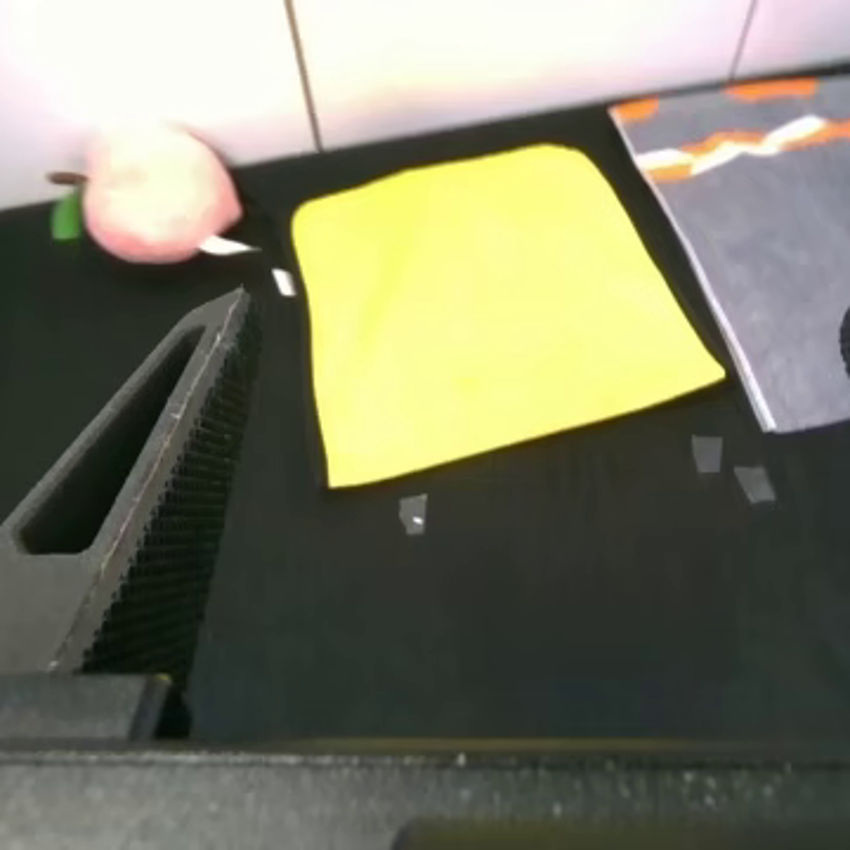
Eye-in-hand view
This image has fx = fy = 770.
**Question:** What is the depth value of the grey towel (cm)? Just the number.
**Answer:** 68.9

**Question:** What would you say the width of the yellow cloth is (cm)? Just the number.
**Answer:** 28.1

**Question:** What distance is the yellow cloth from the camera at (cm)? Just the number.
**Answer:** 58.6

